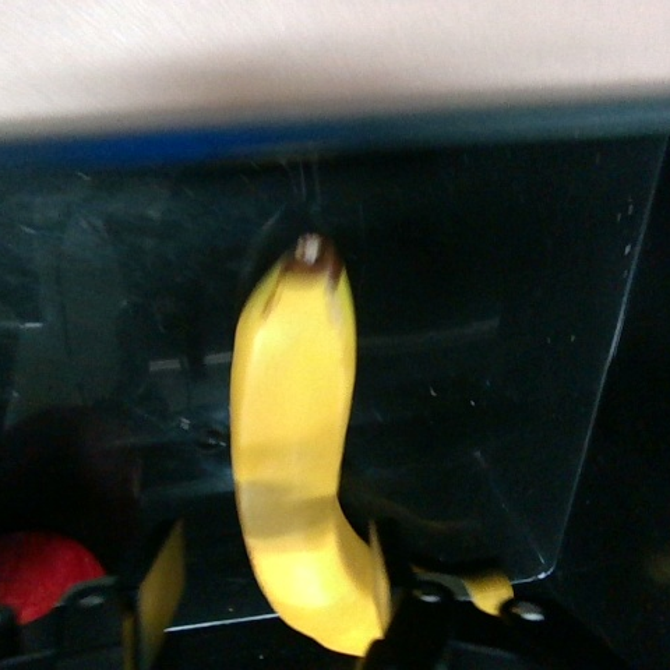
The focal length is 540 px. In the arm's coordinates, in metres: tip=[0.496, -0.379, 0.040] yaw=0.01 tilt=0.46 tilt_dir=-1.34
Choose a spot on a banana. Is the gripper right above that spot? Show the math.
Banana: at (293, 448)
Going straight down, the gripper lands at: (274, 503)
Error right in the picture: about 0.007 m
Error up in the picture: about 0.022 m
Picture right, in the arm's axes = (cos(yaw), sin(yaw)) = (cos(0.01), sin(0.01)) = (1.000, 0.010)
Picture up, in the arm's axes = (-sin(yaw), cos(yaw)) = (-0.010, 1.000)
Move = error right * picture right + error up * picture up = 0.007 * (1.000, 0.010) + 0.022 * (-0.010, 1.000) = (0.007, 0.022) m
Goal = tip + move = (0.496, -0.379) + (0.007, 0.022) = (0.503, -0.357) m
Length of the move = sqrt(0.007^2 + 0.022^2) = 0.023 m
Lined up (within 0.02 m)? 0.023 >= 0.02, so no
